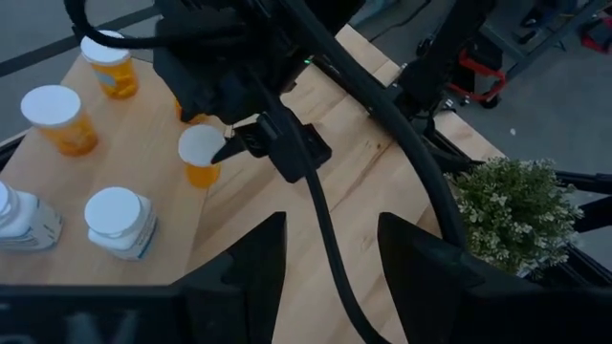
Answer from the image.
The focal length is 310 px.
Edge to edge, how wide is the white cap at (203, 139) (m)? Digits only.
0.036

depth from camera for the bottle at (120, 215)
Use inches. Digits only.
9.5

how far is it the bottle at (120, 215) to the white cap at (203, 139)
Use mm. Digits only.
96

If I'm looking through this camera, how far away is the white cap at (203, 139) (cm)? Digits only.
29.3

